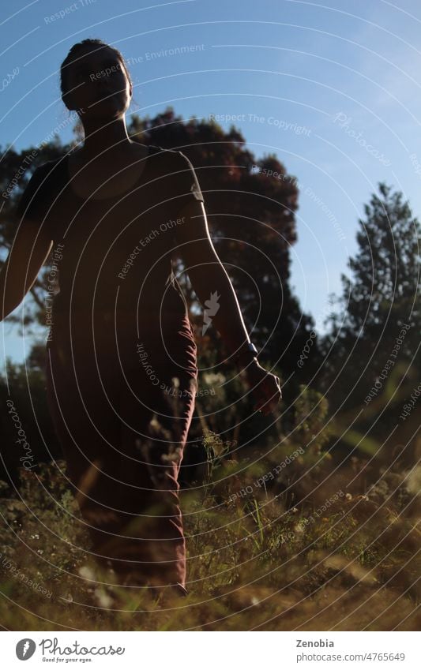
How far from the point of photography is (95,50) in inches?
156

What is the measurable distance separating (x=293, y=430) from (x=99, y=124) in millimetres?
3667

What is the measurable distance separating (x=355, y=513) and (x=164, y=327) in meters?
1.93

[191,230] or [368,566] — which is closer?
[191,230]

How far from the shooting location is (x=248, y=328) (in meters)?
11.1

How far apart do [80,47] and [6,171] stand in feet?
28.6

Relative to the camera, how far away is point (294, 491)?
5.44 meters

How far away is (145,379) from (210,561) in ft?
4.02

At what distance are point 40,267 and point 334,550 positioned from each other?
7.51ft

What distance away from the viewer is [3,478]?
8.38 m

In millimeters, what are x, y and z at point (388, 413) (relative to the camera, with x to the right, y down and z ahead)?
(2086, 918, 8977)

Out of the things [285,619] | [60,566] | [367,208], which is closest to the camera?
[285,619]

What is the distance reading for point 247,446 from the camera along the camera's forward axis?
7.76m

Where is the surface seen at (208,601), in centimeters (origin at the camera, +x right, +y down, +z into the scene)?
(-1, 126, 362)

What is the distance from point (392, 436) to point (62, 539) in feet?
12.7

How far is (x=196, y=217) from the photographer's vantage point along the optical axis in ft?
12.1

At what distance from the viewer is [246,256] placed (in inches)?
478

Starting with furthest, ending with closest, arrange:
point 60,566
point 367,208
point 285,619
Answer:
point 367,208
point 60,566
point 285,619

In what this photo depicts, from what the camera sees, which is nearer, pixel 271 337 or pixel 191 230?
pixel 191 230

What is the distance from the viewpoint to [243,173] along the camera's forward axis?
41.4 feet

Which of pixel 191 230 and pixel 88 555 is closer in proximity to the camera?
pixel 191 230

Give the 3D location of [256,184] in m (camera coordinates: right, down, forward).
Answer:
(0.78, -2.58, 13.08)

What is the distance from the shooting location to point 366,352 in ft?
37.4
